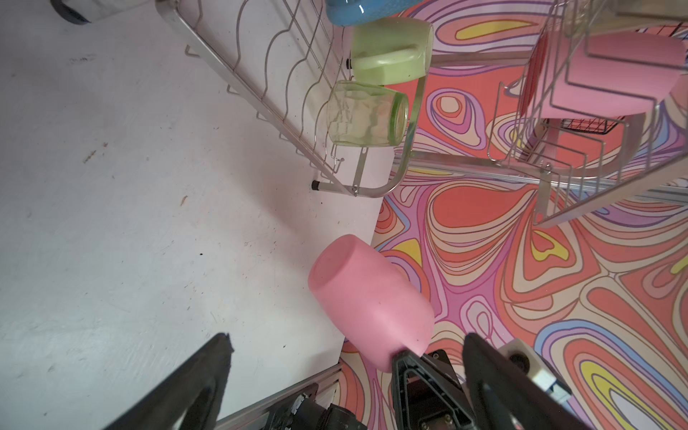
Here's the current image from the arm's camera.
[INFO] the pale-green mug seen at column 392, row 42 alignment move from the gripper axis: right: 6.6 cm, up: 13.2 cm
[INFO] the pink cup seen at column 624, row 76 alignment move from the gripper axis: right: 25.0 cm, up: 9.2 cm
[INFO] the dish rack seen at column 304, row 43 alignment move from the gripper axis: left: 5.3 cm, up: 13.2 cm
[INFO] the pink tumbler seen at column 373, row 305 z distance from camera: 19.3 cm
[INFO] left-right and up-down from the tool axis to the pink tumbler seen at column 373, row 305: right: 2.4 cm, down: 6.2 cm
